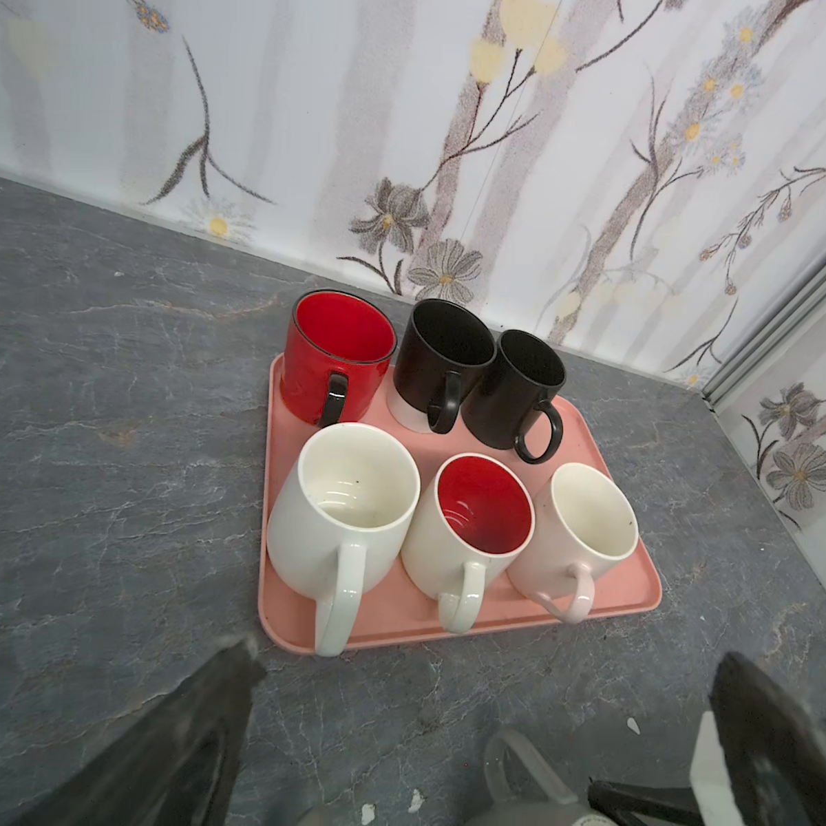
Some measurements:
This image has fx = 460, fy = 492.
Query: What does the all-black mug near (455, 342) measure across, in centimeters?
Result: ~7.9 centimeters.
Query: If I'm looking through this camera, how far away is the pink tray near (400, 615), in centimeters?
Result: ~34.4 centimeters.
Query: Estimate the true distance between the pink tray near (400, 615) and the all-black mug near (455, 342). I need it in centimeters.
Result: ~24.5 centimeters.
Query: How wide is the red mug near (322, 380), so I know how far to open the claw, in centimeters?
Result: ~8.0 centimeters.
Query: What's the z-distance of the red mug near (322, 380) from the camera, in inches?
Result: ~14.7 inches.
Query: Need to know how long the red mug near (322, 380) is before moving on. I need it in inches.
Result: ~4.5 inches.
